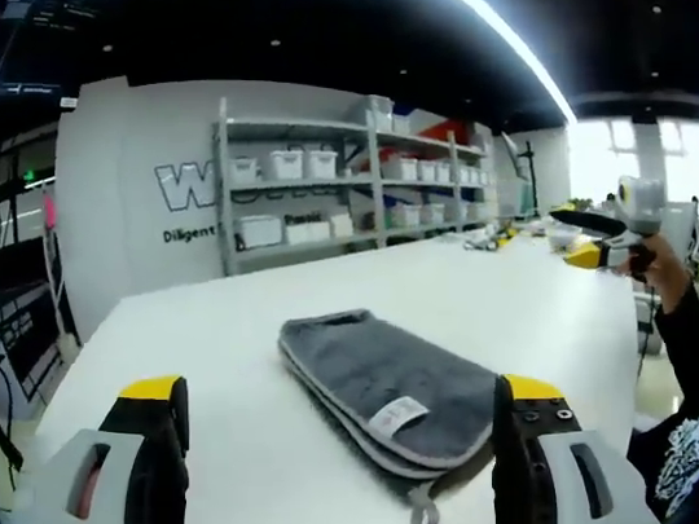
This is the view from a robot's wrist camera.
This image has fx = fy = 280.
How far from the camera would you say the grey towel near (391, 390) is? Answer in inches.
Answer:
10.3 inches
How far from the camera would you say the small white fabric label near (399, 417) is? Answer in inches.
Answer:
8.3 inches
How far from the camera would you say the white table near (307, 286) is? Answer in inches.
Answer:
31.8 inches
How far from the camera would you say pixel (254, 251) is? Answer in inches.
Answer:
87.8 inches
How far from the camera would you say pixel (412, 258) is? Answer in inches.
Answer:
44.3 inches
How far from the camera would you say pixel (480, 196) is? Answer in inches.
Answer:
177.2 inches
